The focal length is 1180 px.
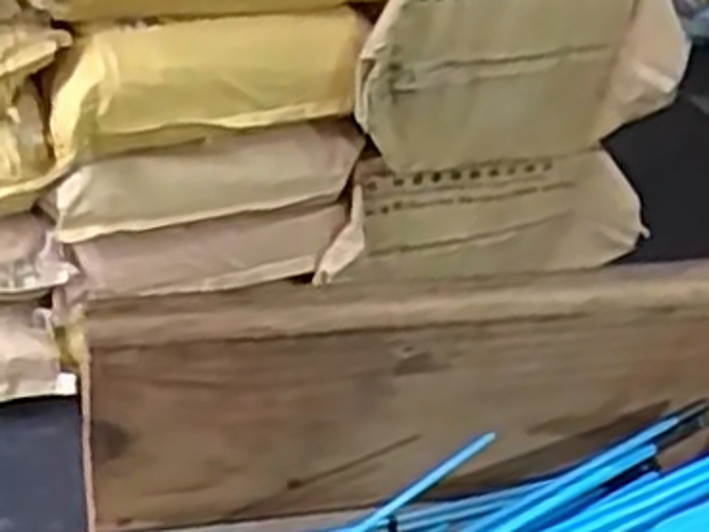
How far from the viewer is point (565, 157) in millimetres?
1598

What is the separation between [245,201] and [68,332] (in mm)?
287

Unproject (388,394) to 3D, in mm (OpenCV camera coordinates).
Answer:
(12, 46, 433)

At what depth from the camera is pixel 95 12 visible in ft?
4.31

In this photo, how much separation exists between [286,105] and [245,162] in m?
0.09

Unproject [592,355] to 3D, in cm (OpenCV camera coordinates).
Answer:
(8.6, 3.2, 44.4)

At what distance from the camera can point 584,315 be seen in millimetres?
430

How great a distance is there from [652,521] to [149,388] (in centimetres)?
17.4

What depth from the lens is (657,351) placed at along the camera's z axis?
453 mm

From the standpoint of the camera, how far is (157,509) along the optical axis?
43.9cm

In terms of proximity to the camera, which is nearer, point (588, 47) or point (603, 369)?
point (603, 369)

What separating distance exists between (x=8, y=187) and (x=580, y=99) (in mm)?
725

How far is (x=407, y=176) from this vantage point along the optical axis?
1563 millimetres

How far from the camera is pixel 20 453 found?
145.1 centimetres

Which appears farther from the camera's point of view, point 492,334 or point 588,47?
point 588,47

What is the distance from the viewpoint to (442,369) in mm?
431

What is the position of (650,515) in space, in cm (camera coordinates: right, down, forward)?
(9.8, 8.4, 41.3)

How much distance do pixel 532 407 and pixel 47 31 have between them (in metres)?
0.99

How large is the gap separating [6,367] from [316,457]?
3.609ft

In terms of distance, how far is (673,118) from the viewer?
2303 mm
